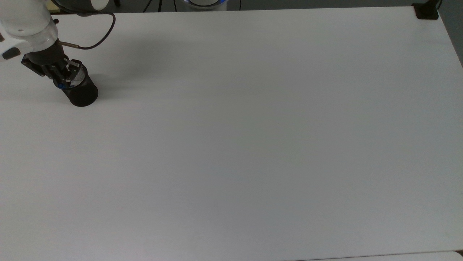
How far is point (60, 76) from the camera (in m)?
0.780
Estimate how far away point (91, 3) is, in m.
0.593
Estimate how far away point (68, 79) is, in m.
0.786
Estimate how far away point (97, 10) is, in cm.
61.7
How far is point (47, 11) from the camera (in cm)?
62.7
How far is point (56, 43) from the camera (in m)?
0.690
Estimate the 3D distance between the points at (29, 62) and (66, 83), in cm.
9.3
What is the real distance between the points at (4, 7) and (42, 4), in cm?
7.8
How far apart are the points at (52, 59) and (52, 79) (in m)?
0.116
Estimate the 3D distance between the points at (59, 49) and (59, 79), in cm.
14.2
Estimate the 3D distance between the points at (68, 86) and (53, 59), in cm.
13.5
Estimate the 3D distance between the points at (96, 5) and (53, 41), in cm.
13.7
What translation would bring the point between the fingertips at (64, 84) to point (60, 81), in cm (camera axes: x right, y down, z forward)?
-0.7, -0.8, -0.5
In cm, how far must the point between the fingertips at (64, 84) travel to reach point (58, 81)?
1.6
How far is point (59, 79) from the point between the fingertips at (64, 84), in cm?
1.7
